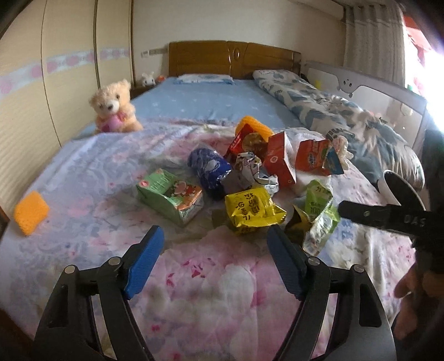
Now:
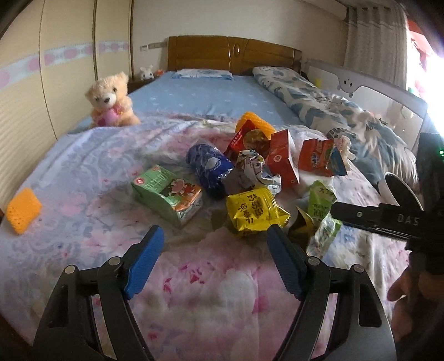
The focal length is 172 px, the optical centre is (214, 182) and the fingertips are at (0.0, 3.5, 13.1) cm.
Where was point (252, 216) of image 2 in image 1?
[250, 214]
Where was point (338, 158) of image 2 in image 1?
[335, 157]
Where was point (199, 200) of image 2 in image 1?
[200, 200]
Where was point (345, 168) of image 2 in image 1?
[341, 167]
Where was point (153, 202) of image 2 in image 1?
[157, 203]
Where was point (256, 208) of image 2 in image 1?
[253, 206]
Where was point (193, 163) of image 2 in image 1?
[194, 166]
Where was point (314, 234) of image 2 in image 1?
[309, 229]
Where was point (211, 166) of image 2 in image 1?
[211, 168]
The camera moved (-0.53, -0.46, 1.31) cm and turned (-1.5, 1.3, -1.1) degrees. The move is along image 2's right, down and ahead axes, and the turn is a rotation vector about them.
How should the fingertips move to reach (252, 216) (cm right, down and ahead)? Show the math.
In image 1: (250, 214)
Lens distortion: small
With the camera's turn undone = (250, 214) rotated by (1.5, -1.3, 1.1) degrees = (245, 210)
Disparity in x = 245 - 252 = -7 px, too small to triangulate
Depth ≈ 16.4 cm
Right of the camera ≈ 3.8 cm
Down from the camera ≈ 3.4 cm
From the fingertips = (right, down, depth) - fingertips = (3.8, 3.4, 16.4) - (0.0, 3.5, 13.1) = (3.8, -0.1, 3.3) cm
Between the fingers? no
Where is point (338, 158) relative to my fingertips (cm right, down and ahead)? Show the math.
In image 1: (335, 157)
Lens distortion: too large to triangulate
Depth ≈ 23.4 cm
Right of the camera ≈ 21.2 cm
Down from the camera ≈ -4.2 cm
From the fingertips = (right, down, depth) - fingertips = (21.2, -4.2, 23.4) - (0.0, 3.5, 13.1) = (21.2, -7.7, 10.3) cm
Between the fingers? no
